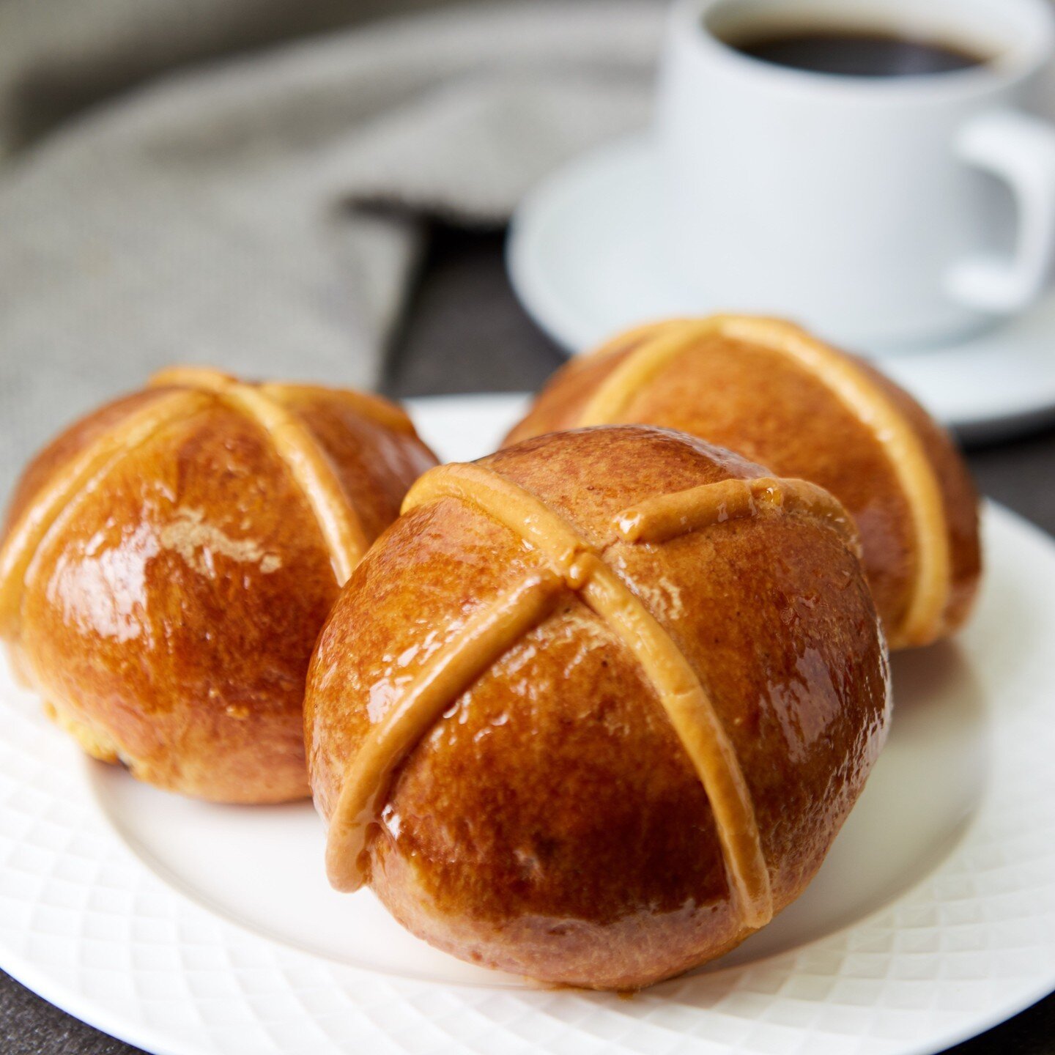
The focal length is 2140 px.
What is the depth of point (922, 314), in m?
0.486
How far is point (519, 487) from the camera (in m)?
0.298
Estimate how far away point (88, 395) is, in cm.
49.8
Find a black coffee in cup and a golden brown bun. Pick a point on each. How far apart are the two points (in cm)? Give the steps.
Black coffee in cup: at (855, 53), depth ≈ 50.3 cm
Golden brown bun: at (584, 713), depth ≈ 27.9 cm
Gap across the image ≈ 15.2 cm
Depth gap = 50.3 - 27.9 = 22.4 cm
Straight-line distance = sqrt(gap across the image^2 + depth gap^2) = sqrt(15.2^2 + 22.4^2) = 27.1 cm
